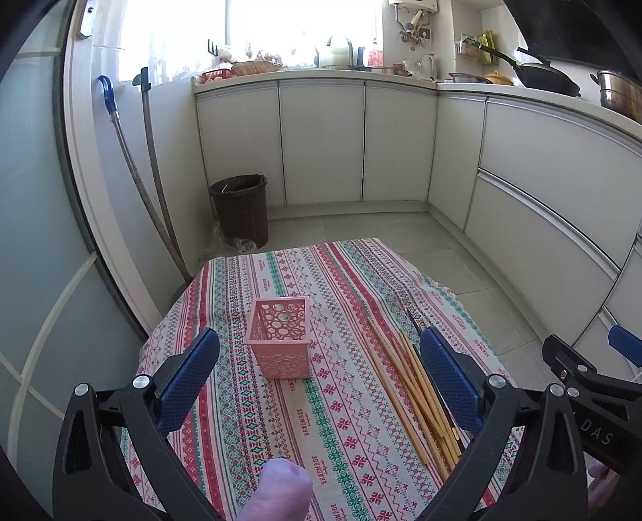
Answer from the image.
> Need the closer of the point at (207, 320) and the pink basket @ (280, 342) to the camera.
The nearer to the camera, of the point at (207, 320) and the pink basket @ (280, 342), is the pink basket @ (280, 342).
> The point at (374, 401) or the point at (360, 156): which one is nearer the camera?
Comparing how far the point at (374, 401) and the point at (360, 156) are from the camera, the nearer is the point at (374, 401).
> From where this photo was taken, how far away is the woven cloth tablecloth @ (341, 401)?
The estimated depth of the woven cloth tablecloth @ (341, 401) from the camera is 11.7 inches.
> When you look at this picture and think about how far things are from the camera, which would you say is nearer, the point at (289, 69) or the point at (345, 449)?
Looking at the point at (289, 69) and the point at (345, 449), the camera sits closer to the point at (345, 449).
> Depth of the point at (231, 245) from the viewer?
The z-distance from the camera to the point at (231, 245) is 39.8 inches.
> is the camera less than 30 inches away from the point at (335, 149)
No.
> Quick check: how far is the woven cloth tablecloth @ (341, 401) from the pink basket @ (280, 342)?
The actual distance between the woven cloth tablecloth @ (341, 401) and the pink basket @ (280, 342) is close to 4.9 inches.
